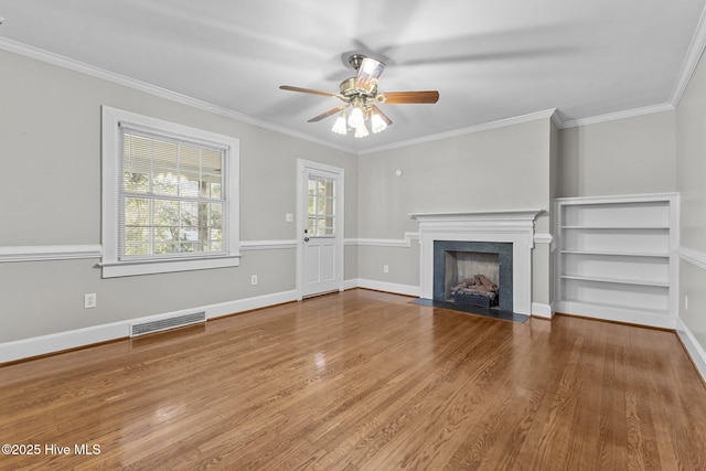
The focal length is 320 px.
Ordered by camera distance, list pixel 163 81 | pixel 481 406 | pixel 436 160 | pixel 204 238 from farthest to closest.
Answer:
pixel 436 160 → pixel 204 238 → pixel 163 81 → pixel 481 406

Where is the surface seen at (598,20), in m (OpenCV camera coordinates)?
(1.65, -1.45, 2.18)

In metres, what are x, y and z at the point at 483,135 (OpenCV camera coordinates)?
(1.77, -1.36, 4.39)

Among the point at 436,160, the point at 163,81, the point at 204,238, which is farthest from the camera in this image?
the point at 436,160

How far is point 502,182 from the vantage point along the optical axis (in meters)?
4.26

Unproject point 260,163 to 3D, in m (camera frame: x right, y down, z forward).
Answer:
(-1.21, -0.94, 4.28)

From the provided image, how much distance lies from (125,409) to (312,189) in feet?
12.0

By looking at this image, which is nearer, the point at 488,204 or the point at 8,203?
the point at 8,203

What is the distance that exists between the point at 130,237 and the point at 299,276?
2158 millimetres

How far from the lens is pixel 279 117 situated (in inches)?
162

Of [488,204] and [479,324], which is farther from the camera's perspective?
[488,204]

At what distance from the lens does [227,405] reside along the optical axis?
1.95 m

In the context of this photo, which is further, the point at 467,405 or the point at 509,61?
the point at 509,61

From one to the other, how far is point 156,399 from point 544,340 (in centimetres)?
325

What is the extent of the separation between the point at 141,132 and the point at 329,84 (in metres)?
1.94

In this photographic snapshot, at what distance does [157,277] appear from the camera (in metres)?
3.36

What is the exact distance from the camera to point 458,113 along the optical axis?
391cm

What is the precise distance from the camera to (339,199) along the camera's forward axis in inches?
214

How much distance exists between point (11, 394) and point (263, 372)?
5.04ft

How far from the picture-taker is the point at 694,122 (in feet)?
8.98

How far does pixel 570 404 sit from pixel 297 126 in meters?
4.10

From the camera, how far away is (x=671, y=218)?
11.3 feet

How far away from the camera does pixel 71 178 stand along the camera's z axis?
9.26 ft
